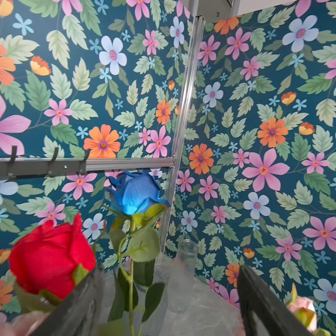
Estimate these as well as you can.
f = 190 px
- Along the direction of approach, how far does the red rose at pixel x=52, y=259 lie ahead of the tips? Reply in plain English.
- It's 2 centimeters.
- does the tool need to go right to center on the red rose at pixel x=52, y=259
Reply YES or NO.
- NO
